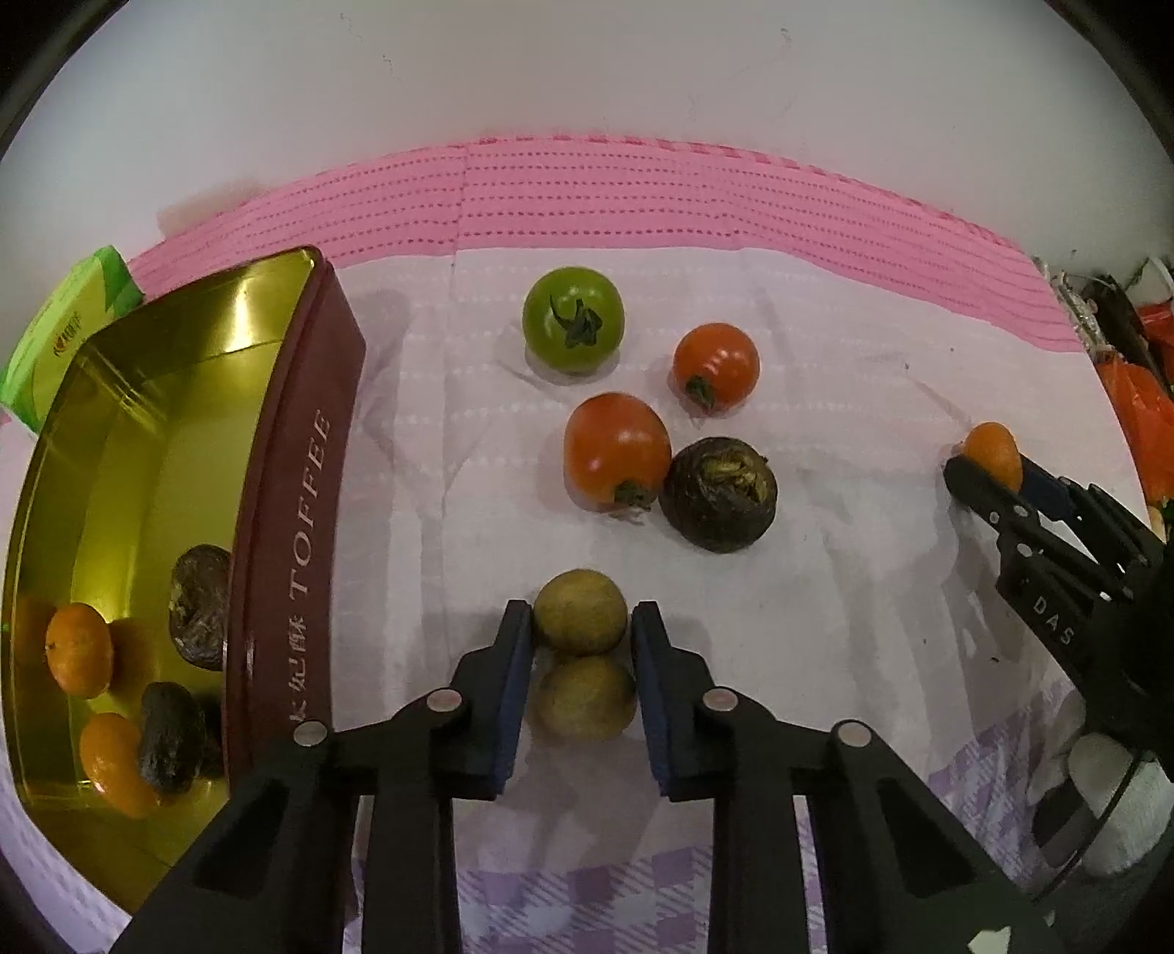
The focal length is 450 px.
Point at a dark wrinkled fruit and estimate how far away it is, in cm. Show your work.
Position in the image: (719, 494)
Opposite edges: (702, 547), (740, 440)
Size in pixels = √((740 − 702)² + (547 − 440)²) = 114 px
Real size ≈ 3.5 cm
Distance from the camera = focal length × real size ÷ size in pixels = 450 × 3.5 ÷ 114 = 13.8 cm
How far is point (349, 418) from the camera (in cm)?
15.2
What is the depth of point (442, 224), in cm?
20.4
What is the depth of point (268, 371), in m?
0.16
